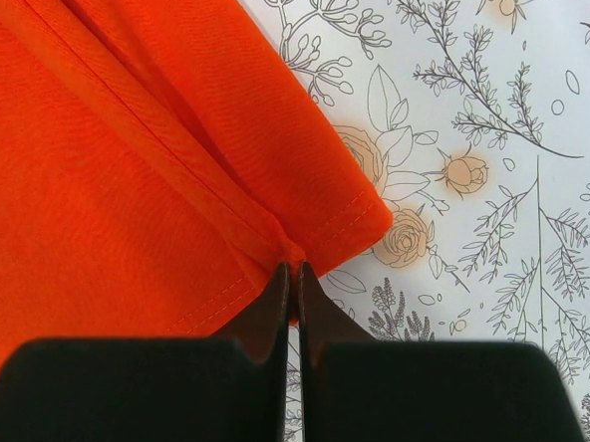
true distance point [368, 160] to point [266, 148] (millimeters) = 43
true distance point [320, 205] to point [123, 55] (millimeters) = 93
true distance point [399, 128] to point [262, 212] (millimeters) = 66
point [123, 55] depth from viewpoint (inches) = 5.6
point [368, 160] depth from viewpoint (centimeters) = 16.3
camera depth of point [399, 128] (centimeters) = 16.0
